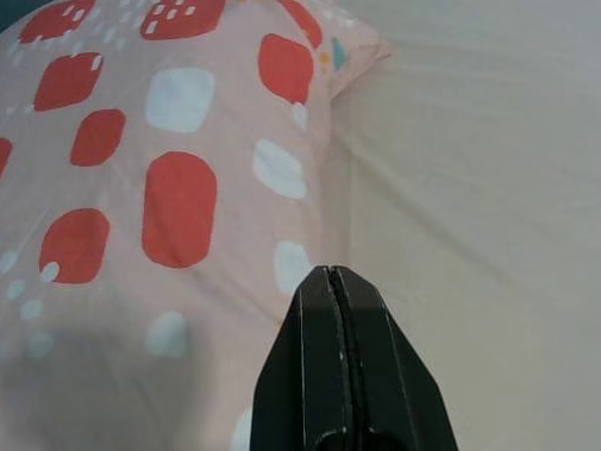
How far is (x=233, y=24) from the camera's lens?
37.8 cm

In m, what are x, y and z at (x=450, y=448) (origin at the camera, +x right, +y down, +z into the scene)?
(0.021, 0.031, 0.068)

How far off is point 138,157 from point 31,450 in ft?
0.565

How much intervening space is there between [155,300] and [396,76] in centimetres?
39.1

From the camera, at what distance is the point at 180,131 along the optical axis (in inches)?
12.72

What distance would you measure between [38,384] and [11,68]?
0.264 meters

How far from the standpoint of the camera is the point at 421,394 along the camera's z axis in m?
0.074

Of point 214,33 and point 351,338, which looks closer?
point 351,338

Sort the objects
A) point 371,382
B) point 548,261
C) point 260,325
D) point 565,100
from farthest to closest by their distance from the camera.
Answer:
1. point 565,100
2. point 548,261
3. point 260,325
4. point 371,382

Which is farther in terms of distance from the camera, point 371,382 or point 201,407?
point 201,407

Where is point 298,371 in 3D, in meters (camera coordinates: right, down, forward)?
(0.000, 0.023, 0.077)

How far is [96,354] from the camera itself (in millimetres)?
255

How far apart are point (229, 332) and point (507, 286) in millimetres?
250

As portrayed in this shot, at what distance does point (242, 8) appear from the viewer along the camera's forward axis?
0.391 m

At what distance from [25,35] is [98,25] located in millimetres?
67

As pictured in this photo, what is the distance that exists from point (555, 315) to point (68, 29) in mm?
454

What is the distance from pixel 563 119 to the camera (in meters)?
0.509

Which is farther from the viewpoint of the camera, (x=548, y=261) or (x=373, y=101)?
(x=373, y=101)

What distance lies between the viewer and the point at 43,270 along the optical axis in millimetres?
280

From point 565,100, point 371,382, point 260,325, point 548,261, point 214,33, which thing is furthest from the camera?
point 565,100

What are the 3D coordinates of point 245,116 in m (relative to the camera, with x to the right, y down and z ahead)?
(-0.039, -0.077, 0.342)

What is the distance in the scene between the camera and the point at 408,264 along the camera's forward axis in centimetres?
42.0

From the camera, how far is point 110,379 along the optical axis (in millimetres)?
250
